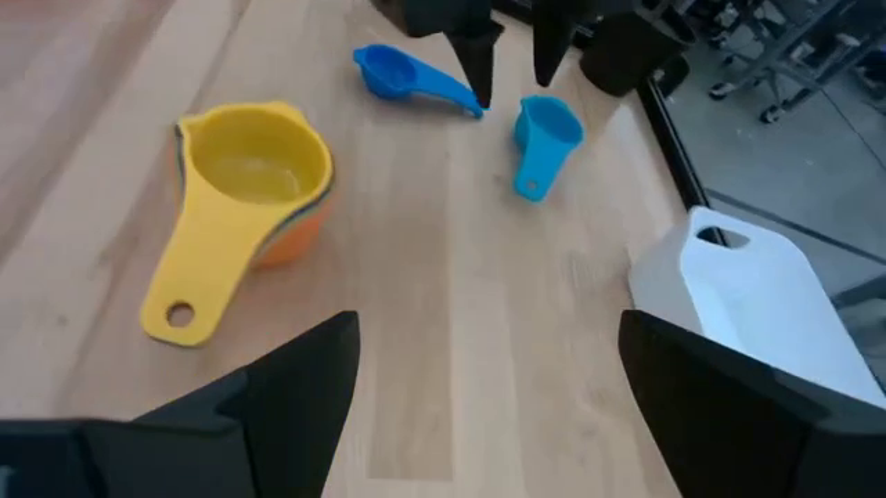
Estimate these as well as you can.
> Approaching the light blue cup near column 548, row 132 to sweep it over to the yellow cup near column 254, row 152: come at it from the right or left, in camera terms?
Right
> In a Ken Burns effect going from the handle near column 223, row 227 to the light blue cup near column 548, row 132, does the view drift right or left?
Right
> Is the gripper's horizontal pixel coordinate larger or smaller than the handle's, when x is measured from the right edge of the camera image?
Smaller
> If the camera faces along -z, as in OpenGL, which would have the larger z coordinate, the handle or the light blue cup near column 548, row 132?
The handle
